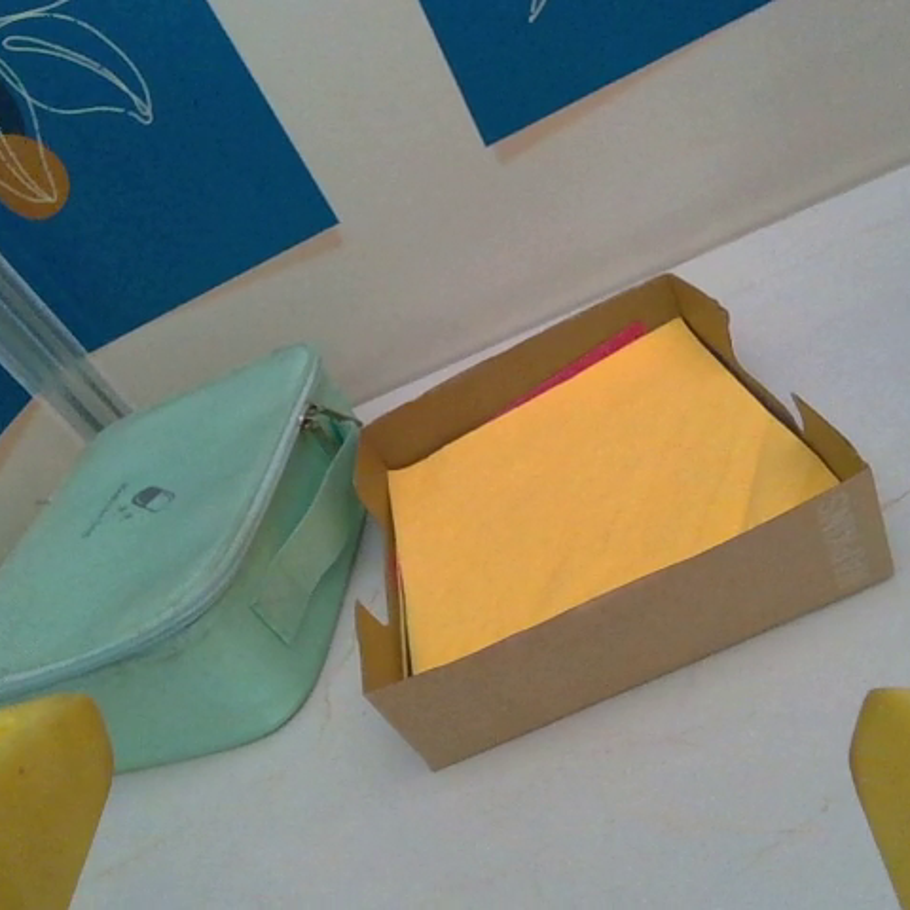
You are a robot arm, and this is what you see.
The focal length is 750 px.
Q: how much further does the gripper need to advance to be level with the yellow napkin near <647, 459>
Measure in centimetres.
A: About 26.7 cm.
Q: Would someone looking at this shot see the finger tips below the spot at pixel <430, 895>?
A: No.
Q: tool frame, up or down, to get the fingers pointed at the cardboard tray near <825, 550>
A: Shift down.
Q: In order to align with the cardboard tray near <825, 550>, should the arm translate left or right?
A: The cardboard tray near <825, 550>? right.
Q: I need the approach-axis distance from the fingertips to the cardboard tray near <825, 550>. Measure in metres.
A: 0.159 m or so.
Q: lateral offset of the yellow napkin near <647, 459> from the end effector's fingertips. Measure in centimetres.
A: About 8.7 cm to the right.
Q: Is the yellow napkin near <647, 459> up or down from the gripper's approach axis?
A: Move down.
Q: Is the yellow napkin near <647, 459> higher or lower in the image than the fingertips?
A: In the image, the yellow napkin near <647, 459> appears higher than the fingertips.
